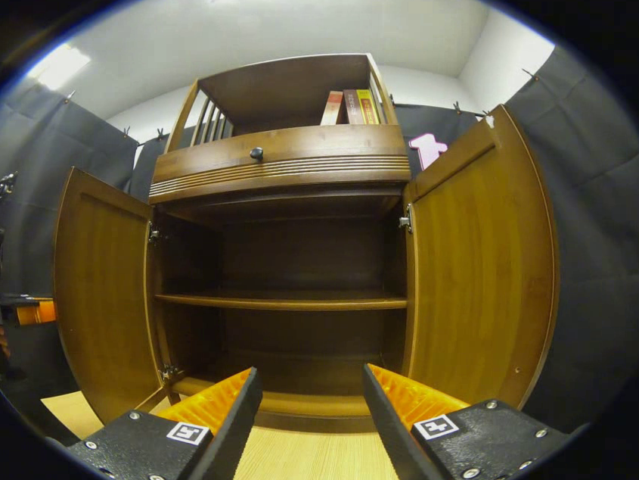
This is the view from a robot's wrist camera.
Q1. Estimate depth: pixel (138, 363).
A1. 0.369 m

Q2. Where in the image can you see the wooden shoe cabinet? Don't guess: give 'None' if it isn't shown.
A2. (277, 166)

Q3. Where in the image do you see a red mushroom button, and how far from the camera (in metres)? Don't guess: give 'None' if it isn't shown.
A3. None

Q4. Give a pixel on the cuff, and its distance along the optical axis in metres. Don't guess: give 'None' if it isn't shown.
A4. None

